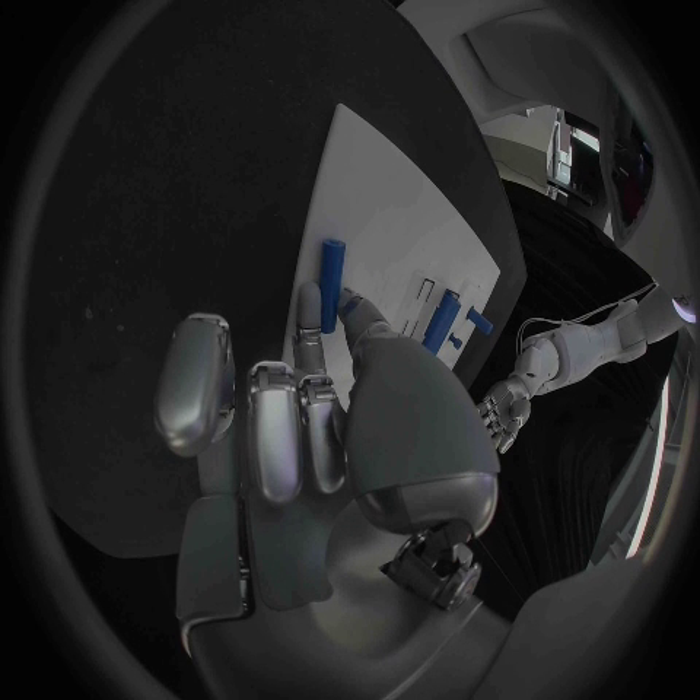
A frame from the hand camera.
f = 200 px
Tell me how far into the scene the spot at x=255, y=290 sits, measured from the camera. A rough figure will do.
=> Roughly 4 in.
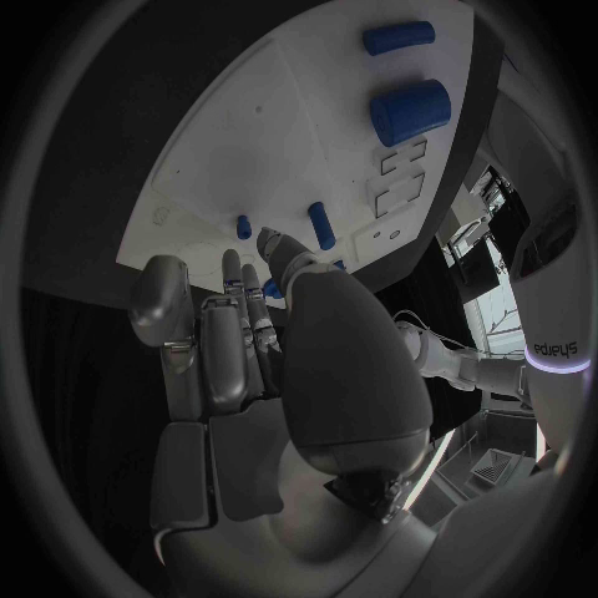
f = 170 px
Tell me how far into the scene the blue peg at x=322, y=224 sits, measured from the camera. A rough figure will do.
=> Roughly 6 in.
